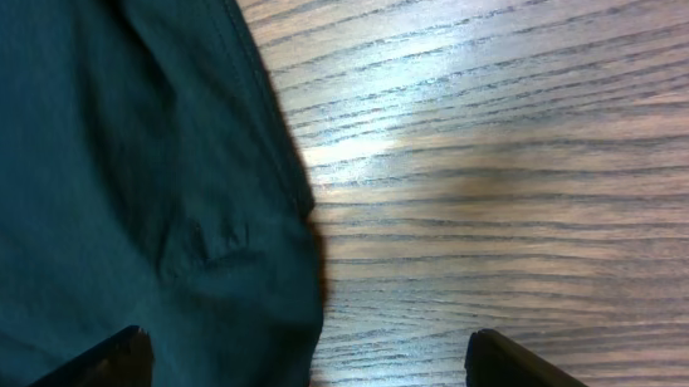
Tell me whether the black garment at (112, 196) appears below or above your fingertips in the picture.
In the picture, the black garment at (112, 196) is above the fingertips.

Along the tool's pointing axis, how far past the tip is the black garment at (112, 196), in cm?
About 8.6 centimeters.

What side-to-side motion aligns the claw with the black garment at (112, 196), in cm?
That's 8.4 centimeters to the left.

